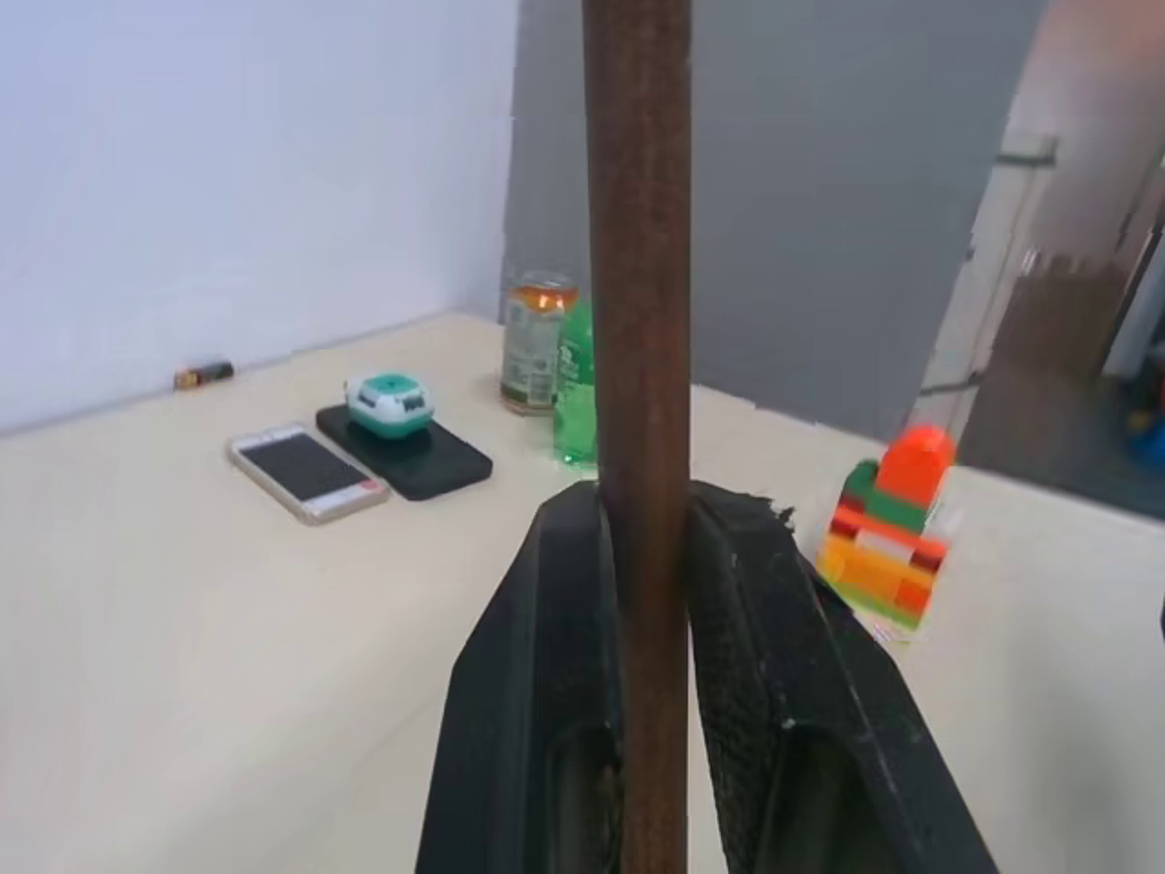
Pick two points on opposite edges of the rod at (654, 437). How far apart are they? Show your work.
Actual span ≈ 1.1 cm
Edges: (599, 437), (688, 437)
Span in pixels = 688 − 599 = 89 px
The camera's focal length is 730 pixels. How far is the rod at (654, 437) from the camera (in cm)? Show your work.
Distance from the camera = focal length × actual span / span in pixels = 730 × 1.1 / 89 = 9.0 cm
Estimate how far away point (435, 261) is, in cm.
81.4
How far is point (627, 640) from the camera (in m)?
0.096
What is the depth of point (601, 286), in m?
0.088
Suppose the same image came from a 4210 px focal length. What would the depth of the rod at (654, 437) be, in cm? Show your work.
Distance from the camera = focal length × actual span / span in pixels = 4210 × 1.1 / 89 = 52.0 cm
